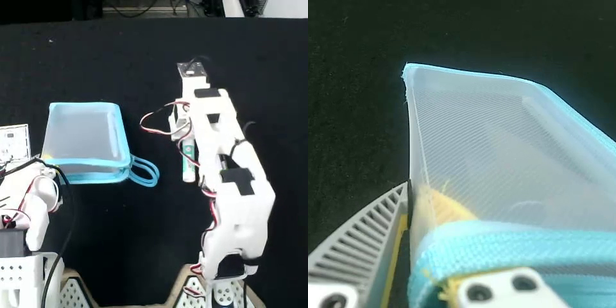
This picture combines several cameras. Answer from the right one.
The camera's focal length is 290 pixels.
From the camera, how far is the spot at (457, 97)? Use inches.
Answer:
Approx. 10.8 inches.
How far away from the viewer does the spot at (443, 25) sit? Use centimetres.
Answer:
Approx. 32.6 centimetres.
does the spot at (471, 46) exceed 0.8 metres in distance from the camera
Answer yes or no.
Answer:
No.
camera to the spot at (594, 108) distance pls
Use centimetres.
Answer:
Approx. 29.8 centimetres.
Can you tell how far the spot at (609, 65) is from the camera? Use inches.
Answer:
Approx. 12.9 inches.
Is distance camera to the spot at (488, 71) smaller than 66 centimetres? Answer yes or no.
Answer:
Yes.
